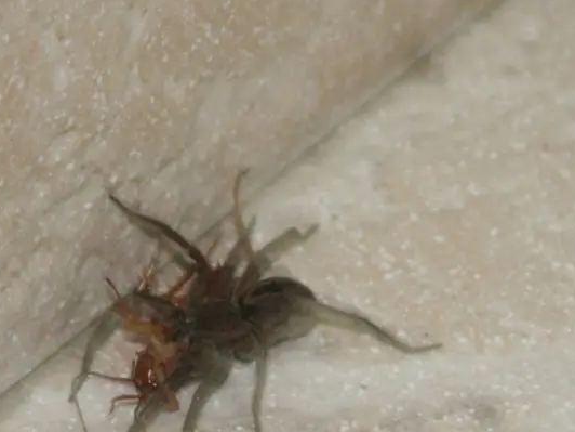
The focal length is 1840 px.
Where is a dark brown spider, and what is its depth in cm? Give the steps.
Location: (227, 321)
Edge pixels: (71, 395), (305, 285)
Apparent size = √((305 - 71)² + (395 - 285)²) = 259 px
Physical size ≈ 3.1 cm
Distance = focal length × physical size / apparent size = 1840 × 3.1 / 259 = 22.0 cm
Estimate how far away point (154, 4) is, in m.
0.19
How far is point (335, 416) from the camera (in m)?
0.22
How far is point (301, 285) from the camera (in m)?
0.22
